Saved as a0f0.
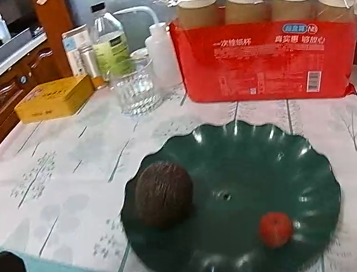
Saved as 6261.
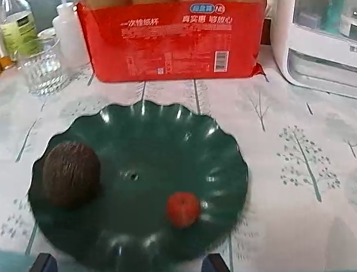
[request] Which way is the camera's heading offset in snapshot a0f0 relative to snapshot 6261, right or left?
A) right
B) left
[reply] B)
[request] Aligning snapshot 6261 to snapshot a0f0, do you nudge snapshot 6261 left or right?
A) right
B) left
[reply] A)
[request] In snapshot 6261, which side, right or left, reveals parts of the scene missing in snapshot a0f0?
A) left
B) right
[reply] B)
